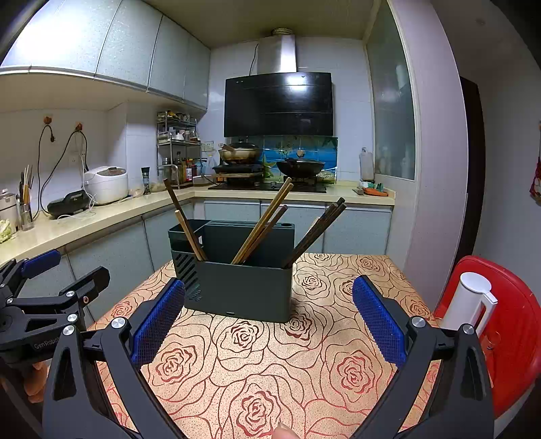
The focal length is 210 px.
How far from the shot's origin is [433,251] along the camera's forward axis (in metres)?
0.743

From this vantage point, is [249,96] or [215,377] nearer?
[215,377]

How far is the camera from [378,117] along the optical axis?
122.7cm

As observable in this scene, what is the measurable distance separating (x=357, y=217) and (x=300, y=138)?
821 millimetres

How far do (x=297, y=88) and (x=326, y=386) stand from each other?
5.407ft

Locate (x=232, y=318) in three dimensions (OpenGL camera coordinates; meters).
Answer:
(-0.065, -0.177, -0.346)

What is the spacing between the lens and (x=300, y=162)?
1.194m

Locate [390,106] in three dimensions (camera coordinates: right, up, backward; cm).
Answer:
(73.4, 69.8, -95.7)

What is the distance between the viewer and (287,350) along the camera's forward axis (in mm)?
275

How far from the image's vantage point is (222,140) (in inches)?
65.91

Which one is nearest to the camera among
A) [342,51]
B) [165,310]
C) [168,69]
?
[165,310]

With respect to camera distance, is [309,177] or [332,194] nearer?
[332,194]

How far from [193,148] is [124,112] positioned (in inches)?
28.56

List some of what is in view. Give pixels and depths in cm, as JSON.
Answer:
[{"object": "rose-patterned tabletop", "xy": [270, 364], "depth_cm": 24.8}, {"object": "dark utensil holder", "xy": [241, 287], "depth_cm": 32.4}]

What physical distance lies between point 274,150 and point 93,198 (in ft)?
4.390

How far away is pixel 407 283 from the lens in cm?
41.8

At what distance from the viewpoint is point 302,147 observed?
1.551m

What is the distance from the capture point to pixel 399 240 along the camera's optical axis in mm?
890
